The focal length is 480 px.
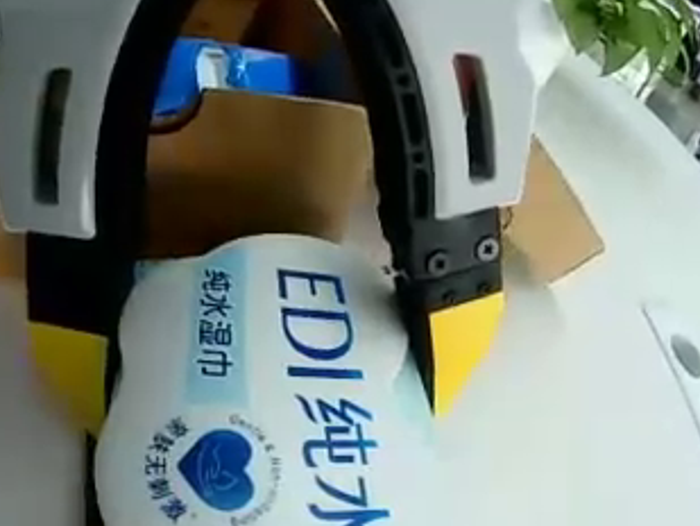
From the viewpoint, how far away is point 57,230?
0.084m

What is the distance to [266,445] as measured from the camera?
8.3 cm

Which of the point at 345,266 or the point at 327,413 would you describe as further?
the point at 345,266

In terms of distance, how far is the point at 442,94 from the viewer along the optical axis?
8.5 cm

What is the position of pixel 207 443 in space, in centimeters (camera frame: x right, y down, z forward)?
(-2.6, 3.3, 8.1)

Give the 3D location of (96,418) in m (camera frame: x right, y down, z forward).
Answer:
(-0.064, 0.038, 0.104)

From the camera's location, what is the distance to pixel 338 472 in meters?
0.083

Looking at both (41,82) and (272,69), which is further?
(272,69)

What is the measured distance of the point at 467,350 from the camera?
11.6 cm

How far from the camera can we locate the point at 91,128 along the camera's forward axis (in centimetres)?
7.8

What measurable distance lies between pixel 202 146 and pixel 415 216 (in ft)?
0.294

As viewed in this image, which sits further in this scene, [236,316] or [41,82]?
[236,316]

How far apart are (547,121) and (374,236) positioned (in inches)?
14.07

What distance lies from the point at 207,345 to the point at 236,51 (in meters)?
0.205

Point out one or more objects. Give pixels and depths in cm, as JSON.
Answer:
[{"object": "cardboard shoe box", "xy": [272, 168], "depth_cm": 16.8}]

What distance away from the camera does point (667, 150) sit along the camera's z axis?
69.1cm

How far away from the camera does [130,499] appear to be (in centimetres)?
7.2

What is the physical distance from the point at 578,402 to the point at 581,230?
88 millimetres
